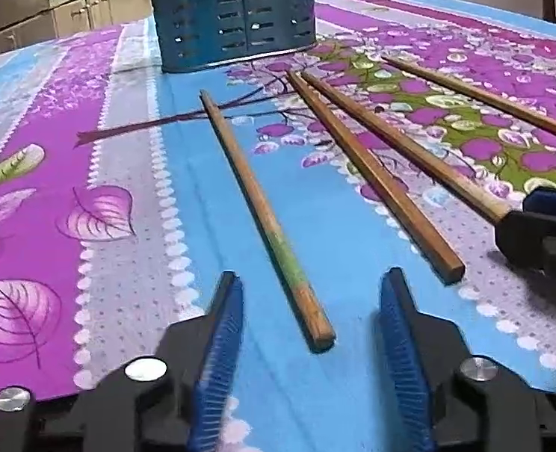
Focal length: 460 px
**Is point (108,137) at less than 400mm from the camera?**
Yes.

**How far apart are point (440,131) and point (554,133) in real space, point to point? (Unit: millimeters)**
Roughly 65mm.

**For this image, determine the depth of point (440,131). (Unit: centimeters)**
That's 22.7cm.

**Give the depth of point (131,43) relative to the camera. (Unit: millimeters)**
Close to 526mm.

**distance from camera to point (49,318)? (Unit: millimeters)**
It's roughly 140mm from the lens.

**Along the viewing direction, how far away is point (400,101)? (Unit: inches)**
Depth: 10.5in.

